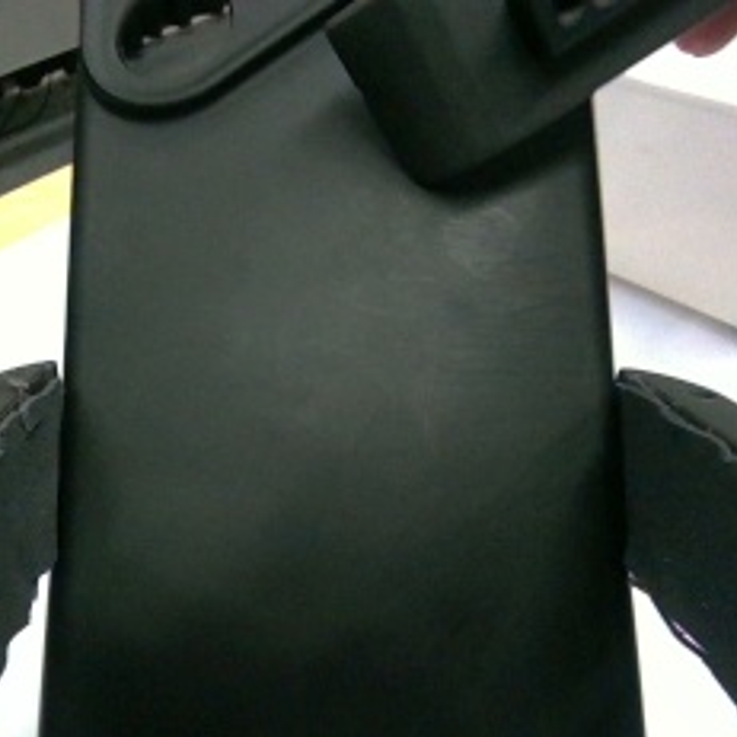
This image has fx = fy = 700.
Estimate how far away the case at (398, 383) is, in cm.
8.8
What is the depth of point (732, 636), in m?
0.068
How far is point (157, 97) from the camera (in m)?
0.096
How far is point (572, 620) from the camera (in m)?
0.080
